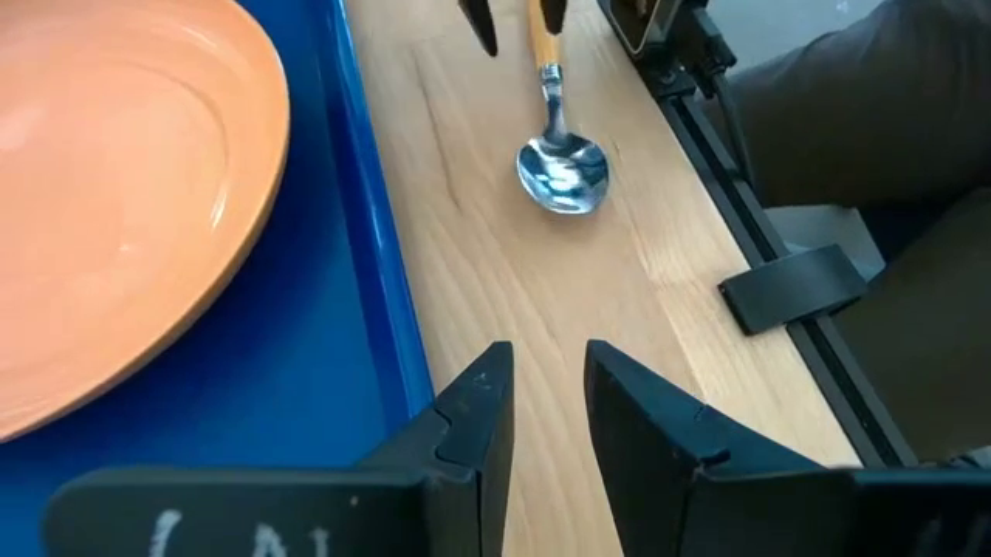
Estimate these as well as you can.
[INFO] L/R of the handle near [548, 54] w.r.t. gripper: right
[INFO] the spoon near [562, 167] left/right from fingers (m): right 0.02
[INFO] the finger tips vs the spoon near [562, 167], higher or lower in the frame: lower
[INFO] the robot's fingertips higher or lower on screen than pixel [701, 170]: lower
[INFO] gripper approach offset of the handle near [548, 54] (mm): 207
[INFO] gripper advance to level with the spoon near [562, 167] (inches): 6
